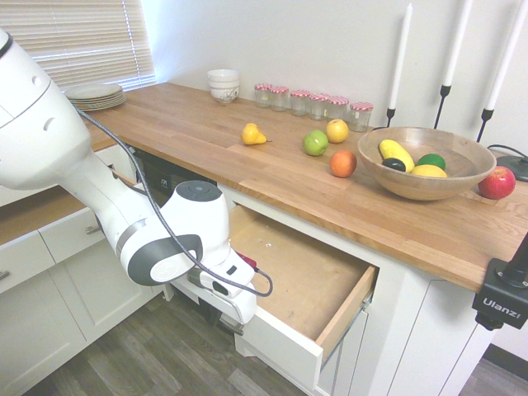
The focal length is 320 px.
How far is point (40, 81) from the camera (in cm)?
28.1
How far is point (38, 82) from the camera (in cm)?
27.8
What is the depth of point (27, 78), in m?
0.268
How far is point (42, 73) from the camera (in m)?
0.289
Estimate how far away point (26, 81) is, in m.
0.267
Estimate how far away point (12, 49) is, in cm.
26.3
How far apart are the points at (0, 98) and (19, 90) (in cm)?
1.6
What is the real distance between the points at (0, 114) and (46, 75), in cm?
6.3
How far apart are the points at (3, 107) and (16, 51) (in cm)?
5.1
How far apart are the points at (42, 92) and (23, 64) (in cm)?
2.4
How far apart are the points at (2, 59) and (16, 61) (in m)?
0.011
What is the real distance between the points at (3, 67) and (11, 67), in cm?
0.7
